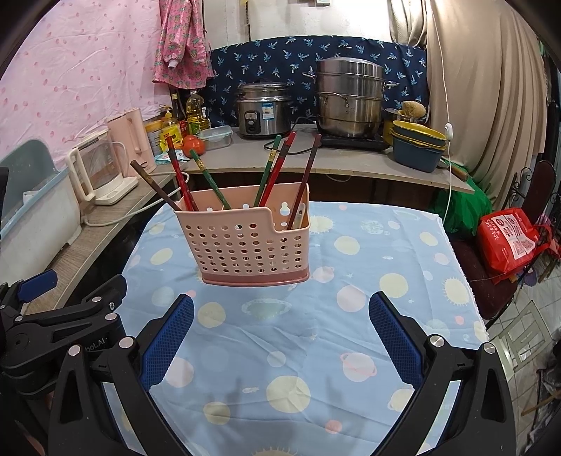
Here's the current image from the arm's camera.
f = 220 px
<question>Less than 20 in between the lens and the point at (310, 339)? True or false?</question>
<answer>true</answer>
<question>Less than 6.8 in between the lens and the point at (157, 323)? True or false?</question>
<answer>true</answer>
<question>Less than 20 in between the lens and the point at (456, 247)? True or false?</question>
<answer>false</answer>
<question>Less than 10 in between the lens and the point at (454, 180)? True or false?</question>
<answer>false</answer>
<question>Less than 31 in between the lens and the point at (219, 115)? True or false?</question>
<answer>false</answer>
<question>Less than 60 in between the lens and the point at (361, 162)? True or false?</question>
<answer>true</answer>
